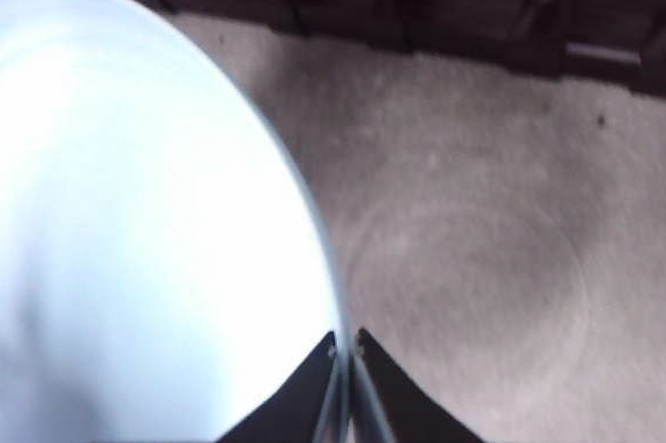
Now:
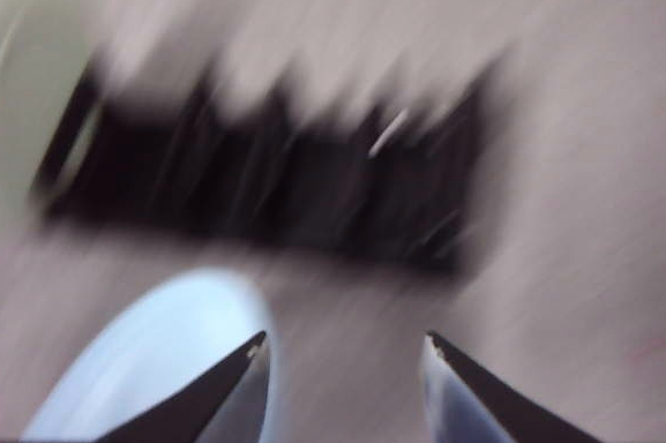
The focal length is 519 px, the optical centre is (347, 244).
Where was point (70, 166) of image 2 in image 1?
out of view
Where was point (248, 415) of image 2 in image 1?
on the gripper
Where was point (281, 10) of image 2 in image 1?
out of view
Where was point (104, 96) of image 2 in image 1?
out of view
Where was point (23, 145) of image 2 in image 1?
out of view
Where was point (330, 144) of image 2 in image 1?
out of view
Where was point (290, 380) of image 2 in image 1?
[422, 230]
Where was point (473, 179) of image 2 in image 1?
out of view
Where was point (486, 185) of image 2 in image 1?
out of view
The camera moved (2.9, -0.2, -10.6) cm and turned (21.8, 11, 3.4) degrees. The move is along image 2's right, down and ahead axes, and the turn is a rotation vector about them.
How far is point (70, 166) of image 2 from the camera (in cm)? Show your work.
In image 1: out of view, so can't triangulate
Depth by eye: about 39.6 cm
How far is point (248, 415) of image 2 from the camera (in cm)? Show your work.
In image 1: it moves with the camera, so can't triangulate
Depth by eye: about 10.7 cm
